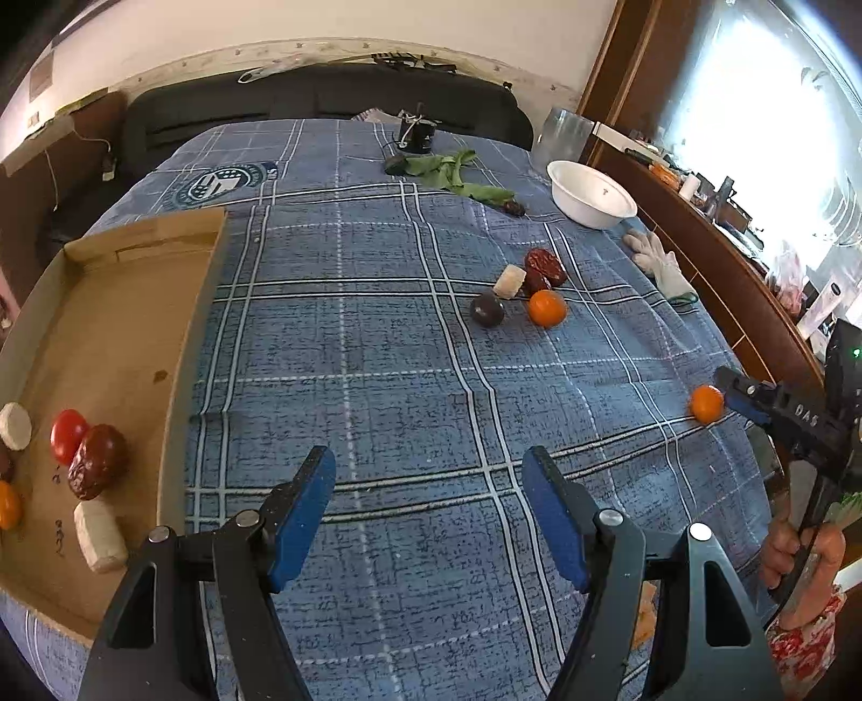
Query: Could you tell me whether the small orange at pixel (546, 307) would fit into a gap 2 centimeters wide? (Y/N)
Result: N
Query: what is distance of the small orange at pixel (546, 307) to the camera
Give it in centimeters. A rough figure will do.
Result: 25 centimeters
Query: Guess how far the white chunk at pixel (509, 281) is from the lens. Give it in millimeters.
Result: 257 millimeters
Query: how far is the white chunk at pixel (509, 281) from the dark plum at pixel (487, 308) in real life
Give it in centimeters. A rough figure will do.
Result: 4 centimeters
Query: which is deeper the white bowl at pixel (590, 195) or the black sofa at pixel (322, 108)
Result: The black sofa
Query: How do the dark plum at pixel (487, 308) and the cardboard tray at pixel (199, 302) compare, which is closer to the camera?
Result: The cardboard tray
